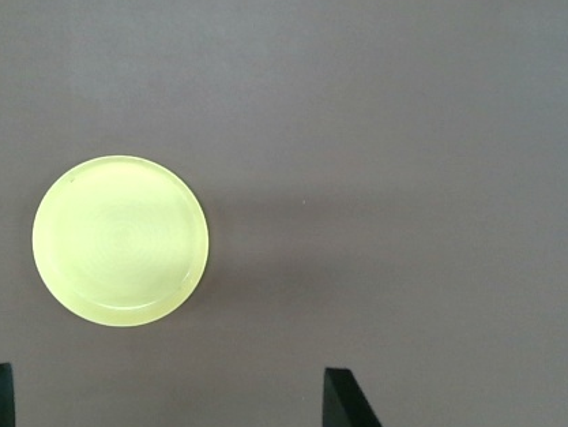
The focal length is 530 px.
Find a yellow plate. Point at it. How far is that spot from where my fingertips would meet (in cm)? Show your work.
Where the fingertips would meet: at (173, 378), depth ≈ 16.4 cm
Yellow plate: at (120, 238), depth ≈ 57.3 cm
Ahead = object depth − fingertip depth = 57.3 − 16.4 = 40.9 cm
Right of the fingertips ≈ -8.4 cm
Down from the fingertips ≈ -0.4 cm
Total distance = √(ahead² + right² + down²) = √(40.9² + (-8.4)² + (-0.4)²) = 41.8 cm
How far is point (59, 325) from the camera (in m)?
0.587
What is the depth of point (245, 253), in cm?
58.0
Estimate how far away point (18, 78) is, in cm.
54.8
